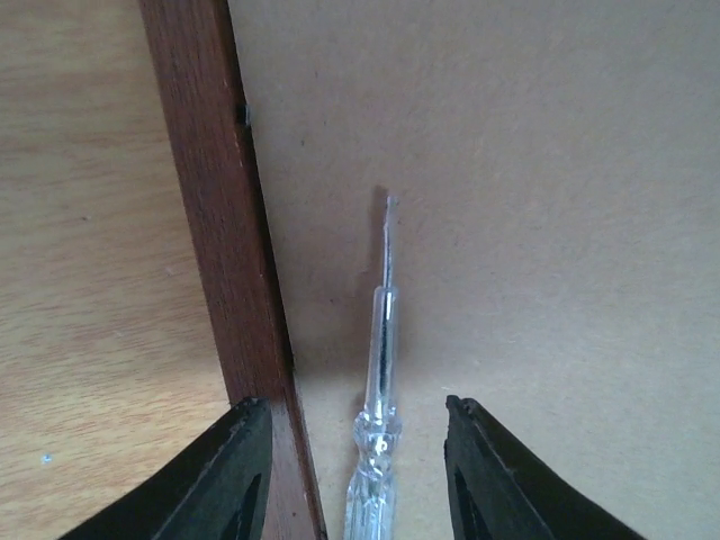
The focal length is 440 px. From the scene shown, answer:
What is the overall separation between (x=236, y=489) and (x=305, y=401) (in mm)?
48

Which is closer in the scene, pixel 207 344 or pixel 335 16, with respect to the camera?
pixel 335 16

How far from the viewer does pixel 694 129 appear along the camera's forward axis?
0.115 m

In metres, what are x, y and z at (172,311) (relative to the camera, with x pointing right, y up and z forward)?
(-0.051, -0.012, 0.122)

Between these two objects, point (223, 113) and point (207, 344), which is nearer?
point (223, 113)

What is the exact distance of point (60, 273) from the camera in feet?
0.387

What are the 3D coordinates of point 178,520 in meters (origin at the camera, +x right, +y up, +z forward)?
(-0.022, -0.032, 0.055)

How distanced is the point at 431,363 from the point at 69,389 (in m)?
0.104

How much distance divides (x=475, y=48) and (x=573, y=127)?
0.032 metres

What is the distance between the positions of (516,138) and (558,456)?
0.314 ft

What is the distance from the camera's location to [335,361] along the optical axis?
0.122 meters

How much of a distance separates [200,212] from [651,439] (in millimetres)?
148

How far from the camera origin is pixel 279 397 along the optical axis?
114 mm

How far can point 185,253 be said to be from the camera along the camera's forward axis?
4.68 inches

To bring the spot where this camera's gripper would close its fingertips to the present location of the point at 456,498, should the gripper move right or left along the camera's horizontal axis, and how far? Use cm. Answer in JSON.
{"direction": "right", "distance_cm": 2.0}

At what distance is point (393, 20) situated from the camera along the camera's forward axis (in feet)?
0.340

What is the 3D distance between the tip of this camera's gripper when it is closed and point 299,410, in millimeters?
33

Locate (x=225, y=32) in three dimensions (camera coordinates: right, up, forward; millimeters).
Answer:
(-30, 53, 99)

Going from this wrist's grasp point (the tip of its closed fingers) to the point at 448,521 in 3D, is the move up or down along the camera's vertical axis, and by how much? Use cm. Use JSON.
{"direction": "down", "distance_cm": 4.6}

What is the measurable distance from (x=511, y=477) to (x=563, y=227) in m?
0.077

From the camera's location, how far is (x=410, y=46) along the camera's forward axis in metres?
0.105

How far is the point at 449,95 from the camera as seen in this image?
108 mm

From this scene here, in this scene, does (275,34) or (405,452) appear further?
(405,452)

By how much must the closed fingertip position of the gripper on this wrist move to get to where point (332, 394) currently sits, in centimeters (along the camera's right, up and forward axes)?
(-0.7, -0.2, 3.0)

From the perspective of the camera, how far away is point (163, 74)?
9.8cm
